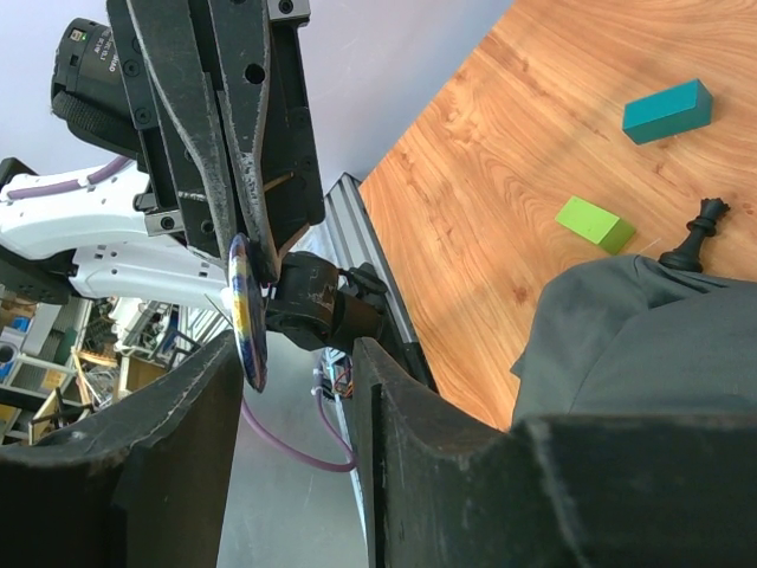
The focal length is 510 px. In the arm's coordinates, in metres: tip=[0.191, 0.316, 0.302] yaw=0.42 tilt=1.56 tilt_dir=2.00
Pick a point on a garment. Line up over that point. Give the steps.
Garment: at (661, 340)
Where the gripper would land: (701, 510)
Gap right in the image ≈ 0.031 m, ignoring height (the point only appears left of the landing spot because of the viewpoint)
Gap up in the image ≈ 0.082 m
Image right, in the arm's axes = (cos(yaw), sin(yaw)) = (cos(0.42), sin(0.42)) = (0.913, 0.408)
Image up, in the arm's axes = (-sin(yaw), cos(yaw)) = (-0.408, 0.913)
Move = gap right × image right + gap up × image up = 0.031 × (0.913, 0.408) + 0.082 × (-0.408, 0.913) = (-0.005, 0.088) m
Target = tip + move = (0.191, 0.316) + (-0.005, 0.088) = (0.186, 0.404) m
Distance to move = √((-0.005)² + 0.088²) = 0.088 m
Lined up already (within 0.02 m)? 0.088 ≥ 0.02, so no
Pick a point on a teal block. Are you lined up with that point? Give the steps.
Teal block: at (671, 111)
Where the gripper would land: (701, 510)
Gap right in the image ≈ 0.103 m, ignoring height (the point only appears left of the landing spot because of the viewpoint)
Gap up in the image ≈ 0.248 m
Image right, in the arm's axes = (cos(yaw), sin(yaw)) = (cos(0.42), sin(0.42)) = (0.913, 0.408)
Image up, in the arm's axes = (-sin(yaw), cos(yaw)) = (-0.408, 0.913)
Move = gap right × image right + gap up × image up = 0.103 × (0.913, 0.408) + 0.248 × (-0.408, 0.913) = (-0.007, 0.268) m
Target = tip + move = (0.191, 0.316) + (-0.007, 0.268) = (0.184, 0.584) m
Distance to move = √((-0.007)² + 0.268²) = 0.268 m
Lined up (within 0.02 m)? 0.268 ≥ 0.02, so no
